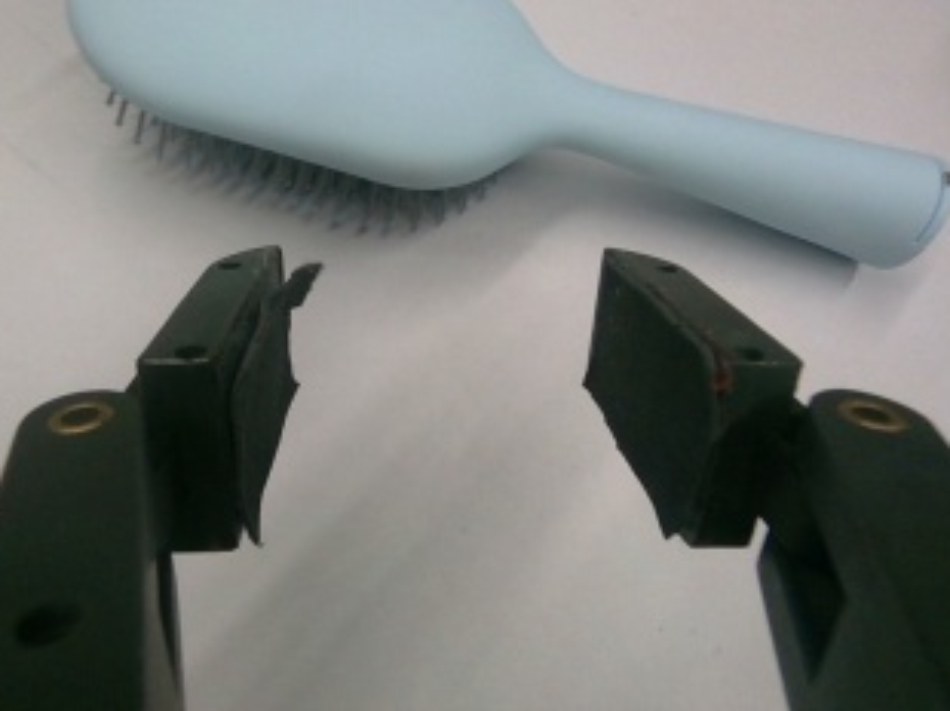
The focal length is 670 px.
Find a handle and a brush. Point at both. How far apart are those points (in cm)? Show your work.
Handle: at (847, 194), depth ≈ 16.7 cm
Brush: at (357, 90), depth ≈ 15.6 cm
Difference in the image plane ≈ 12.5 cm
Depth difference = 16.7 - 15.6 = 1.1 cm
Total distance = sqrt(difference in the image plane^2 + depth difference^2) = sqrt(12.5^2 + 1.1^2) = 12.5 cm
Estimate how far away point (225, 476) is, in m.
0.080
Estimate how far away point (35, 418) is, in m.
0.074
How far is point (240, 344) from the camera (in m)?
0.086
